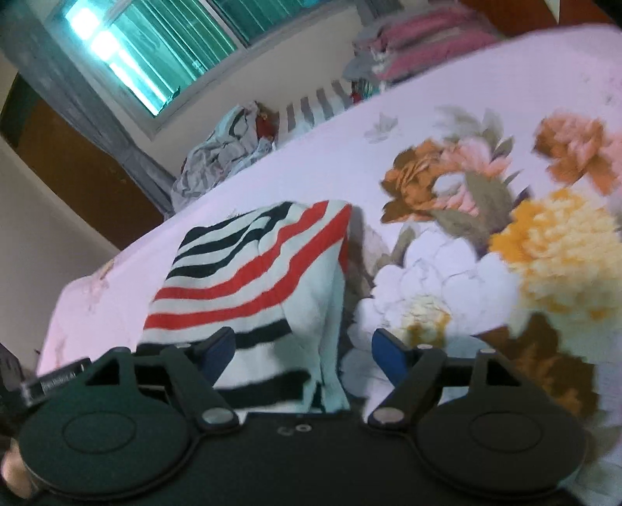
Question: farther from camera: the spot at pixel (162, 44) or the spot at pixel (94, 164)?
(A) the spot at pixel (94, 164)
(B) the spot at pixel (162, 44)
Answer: A

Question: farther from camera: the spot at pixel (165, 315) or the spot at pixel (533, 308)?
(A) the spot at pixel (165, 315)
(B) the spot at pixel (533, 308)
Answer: A

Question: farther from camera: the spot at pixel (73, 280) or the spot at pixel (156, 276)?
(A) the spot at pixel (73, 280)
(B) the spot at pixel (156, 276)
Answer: A

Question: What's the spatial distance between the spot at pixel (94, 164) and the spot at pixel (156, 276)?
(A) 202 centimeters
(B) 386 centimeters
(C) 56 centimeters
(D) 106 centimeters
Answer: A

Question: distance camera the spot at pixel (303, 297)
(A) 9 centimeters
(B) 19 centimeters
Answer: B

